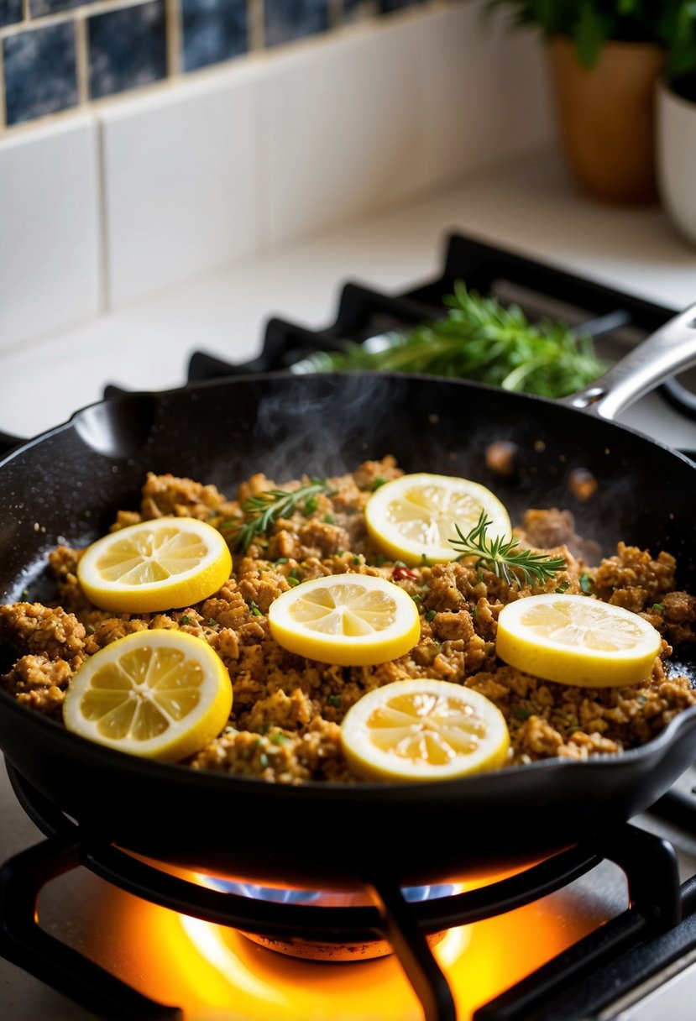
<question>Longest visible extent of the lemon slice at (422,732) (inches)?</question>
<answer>2.4 in.</answer>
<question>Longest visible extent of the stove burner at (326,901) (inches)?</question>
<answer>3.8 in.</answer>
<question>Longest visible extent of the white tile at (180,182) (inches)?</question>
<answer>5.2 in.</answer>
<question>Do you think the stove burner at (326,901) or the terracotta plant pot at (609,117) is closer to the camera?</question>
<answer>The stove burner.</answer>
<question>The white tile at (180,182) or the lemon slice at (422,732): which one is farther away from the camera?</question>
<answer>The white tile.</answer>
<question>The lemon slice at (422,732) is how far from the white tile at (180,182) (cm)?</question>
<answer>46.1 cm.</answer>
